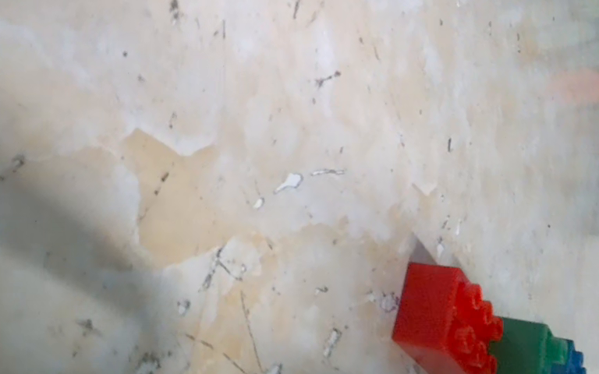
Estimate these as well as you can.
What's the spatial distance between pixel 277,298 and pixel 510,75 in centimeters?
24 cm
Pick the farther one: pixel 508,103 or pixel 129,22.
pixel 508,103
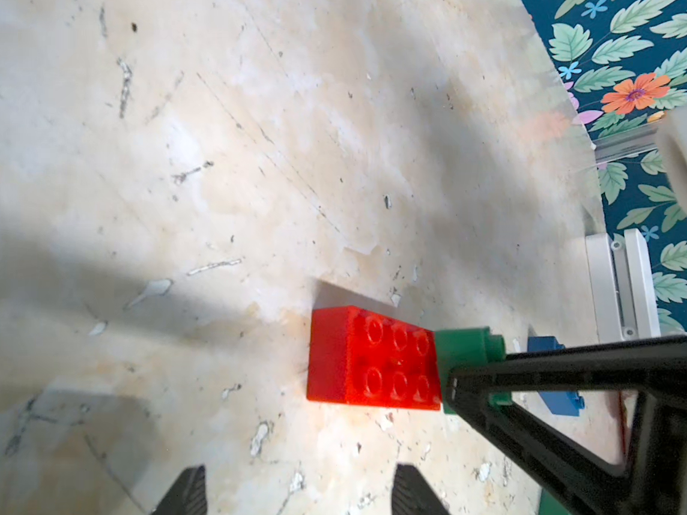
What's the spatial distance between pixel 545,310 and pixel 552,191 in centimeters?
16 cm
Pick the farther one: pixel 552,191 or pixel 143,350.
pixel 552,191
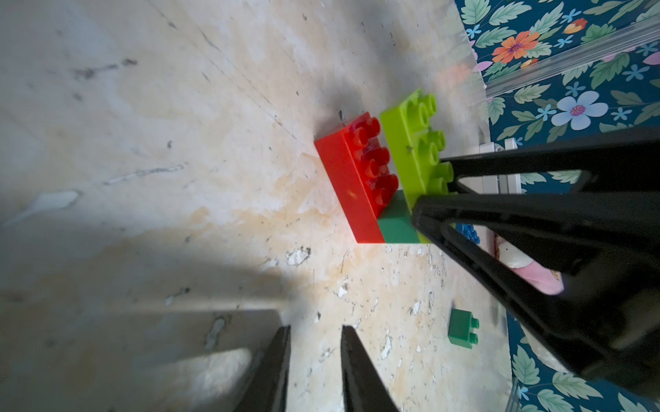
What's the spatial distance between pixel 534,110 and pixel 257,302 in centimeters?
87 cm
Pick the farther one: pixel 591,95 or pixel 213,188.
pixel 591,95
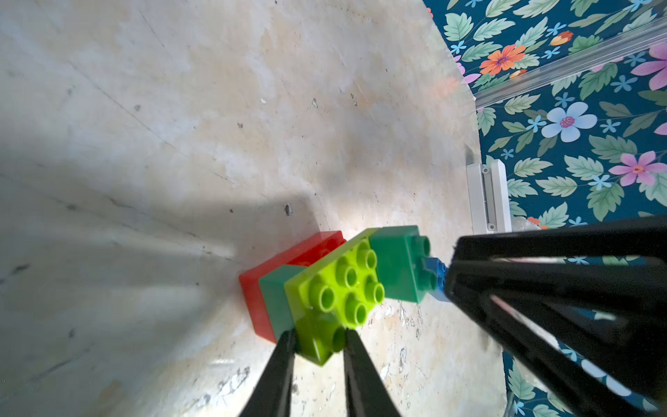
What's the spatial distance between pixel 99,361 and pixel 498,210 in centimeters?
57 cm
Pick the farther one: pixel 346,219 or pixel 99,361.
pixel 346,219
